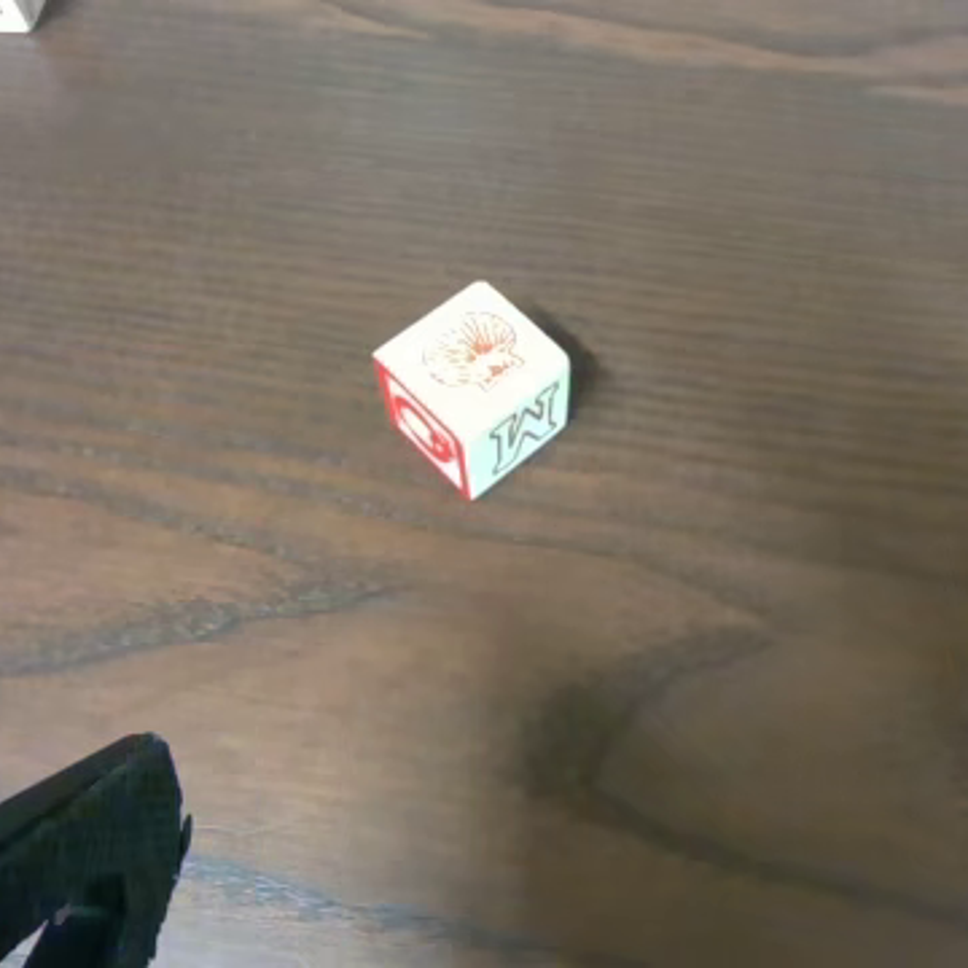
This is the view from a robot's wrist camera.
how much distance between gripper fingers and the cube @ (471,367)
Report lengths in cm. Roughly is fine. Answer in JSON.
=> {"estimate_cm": 11}
